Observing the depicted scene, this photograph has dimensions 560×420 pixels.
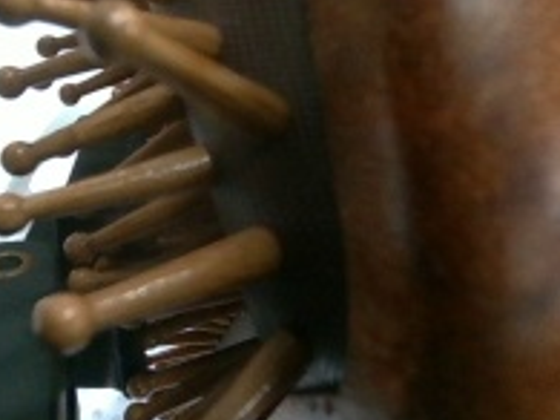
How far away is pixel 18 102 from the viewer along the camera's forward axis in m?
0.295

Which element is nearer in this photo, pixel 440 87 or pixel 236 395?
pixel 440 87

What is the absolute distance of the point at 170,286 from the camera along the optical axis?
0.066m

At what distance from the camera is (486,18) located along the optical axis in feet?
0.158

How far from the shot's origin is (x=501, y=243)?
0.050 meters

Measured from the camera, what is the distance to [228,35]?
7.0 centimetres

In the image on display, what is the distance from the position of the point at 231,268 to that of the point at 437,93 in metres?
0.030

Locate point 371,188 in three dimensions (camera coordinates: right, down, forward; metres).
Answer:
(0.007, -0.002, 0.053)

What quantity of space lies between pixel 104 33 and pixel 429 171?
35 mm

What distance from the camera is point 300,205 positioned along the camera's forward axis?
66 mm

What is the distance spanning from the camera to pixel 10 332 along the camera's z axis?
0.218 ft

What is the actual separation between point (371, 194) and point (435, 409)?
0.020 meters

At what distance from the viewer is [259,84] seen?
67 millimetres

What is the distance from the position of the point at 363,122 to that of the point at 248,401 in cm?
3.4

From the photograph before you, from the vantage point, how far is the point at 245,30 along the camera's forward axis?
0.067 m

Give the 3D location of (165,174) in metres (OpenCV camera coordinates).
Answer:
(-0.014, -0.004, 0.076)

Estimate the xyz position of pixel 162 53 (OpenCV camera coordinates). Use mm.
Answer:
(-12, -16, 64)
